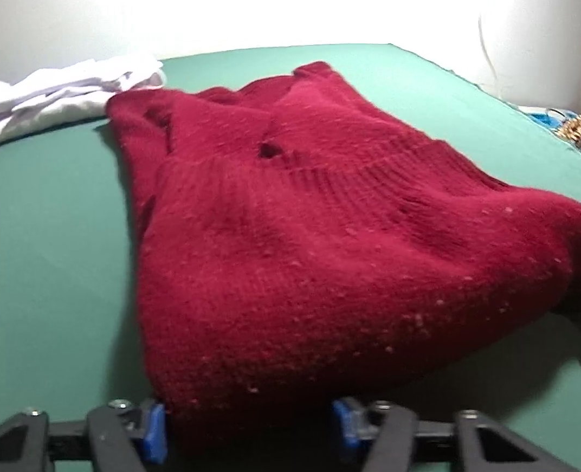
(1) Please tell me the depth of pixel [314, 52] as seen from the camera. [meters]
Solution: ~0.683 m.
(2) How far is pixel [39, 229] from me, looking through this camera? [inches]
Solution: ~9.9 in.
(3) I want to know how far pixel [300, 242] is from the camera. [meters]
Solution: ~0.156 m.
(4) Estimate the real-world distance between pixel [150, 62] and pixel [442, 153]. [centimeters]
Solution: ~41.2 cm.
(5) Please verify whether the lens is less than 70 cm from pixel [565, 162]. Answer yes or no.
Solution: Yes.
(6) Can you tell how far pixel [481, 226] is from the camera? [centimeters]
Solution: ~16.0 cm.
